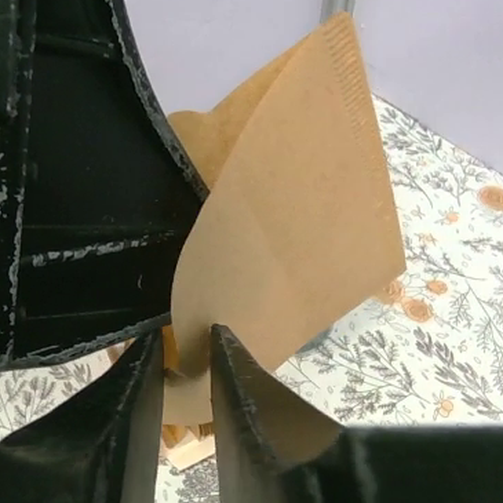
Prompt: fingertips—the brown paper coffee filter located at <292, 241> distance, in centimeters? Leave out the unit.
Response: 4.1

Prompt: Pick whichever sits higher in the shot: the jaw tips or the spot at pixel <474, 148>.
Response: the spot at pixel <474, 148>

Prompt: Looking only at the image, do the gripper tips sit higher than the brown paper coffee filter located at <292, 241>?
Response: no

